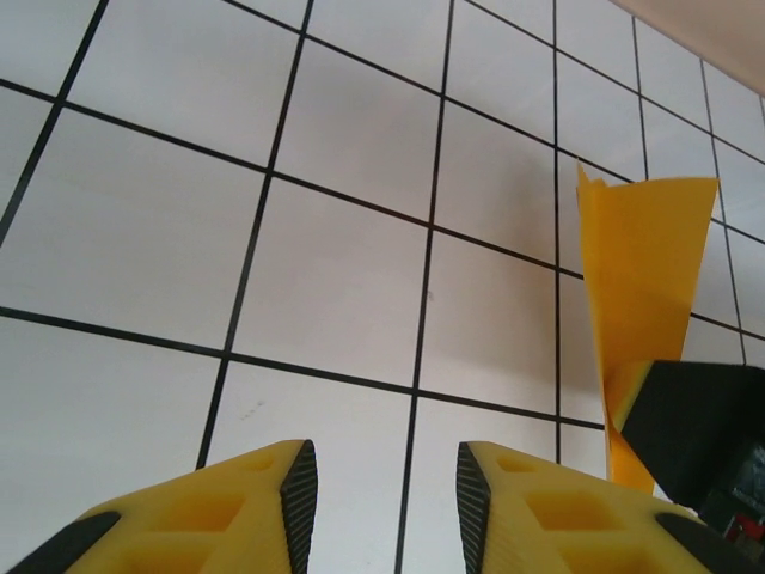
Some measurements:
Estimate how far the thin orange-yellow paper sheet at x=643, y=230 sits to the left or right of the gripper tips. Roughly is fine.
Right 12 cm
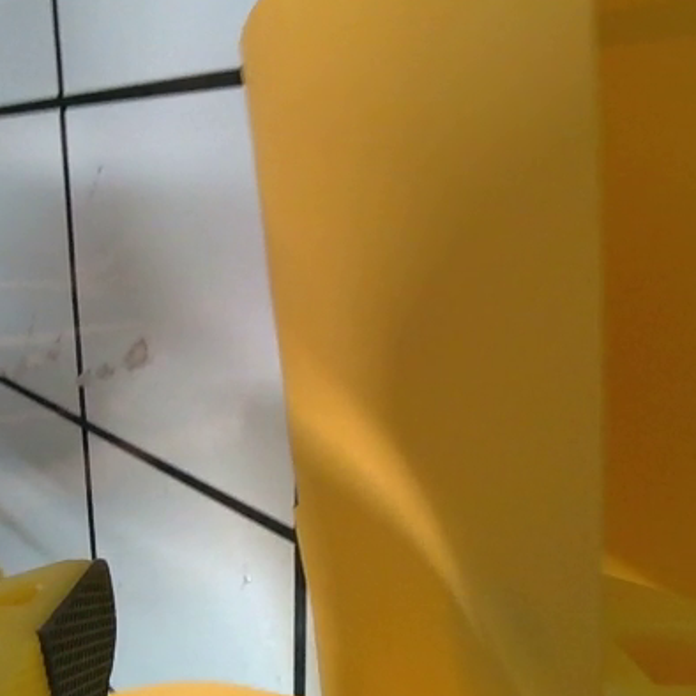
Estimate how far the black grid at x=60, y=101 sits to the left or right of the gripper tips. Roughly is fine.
Left 7 cm
